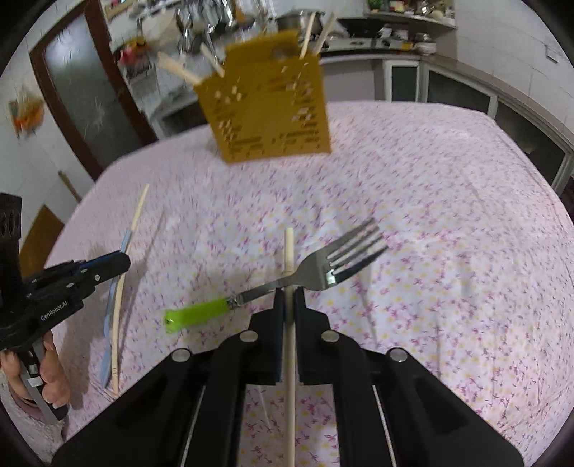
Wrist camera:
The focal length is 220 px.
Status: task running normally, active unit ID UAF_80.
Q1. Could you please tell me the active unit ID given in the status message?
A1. UAF_80

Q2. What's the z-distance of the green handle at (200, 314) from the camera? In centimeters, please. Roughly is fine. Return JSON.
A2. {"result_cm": 16}

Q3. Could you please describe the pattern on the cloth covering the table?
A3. The cloth has a small floral pattern on a pale background.

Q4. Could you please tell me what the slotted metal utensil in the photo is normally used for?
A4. It is normally used for flipping and lifting food while cooking.

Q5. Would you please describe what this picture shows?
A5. A slotted spatula appears above a table with a floral cloth, with black gripper parts at the edges, a yellow container of utensils at the far end, and kitchen items in the background.

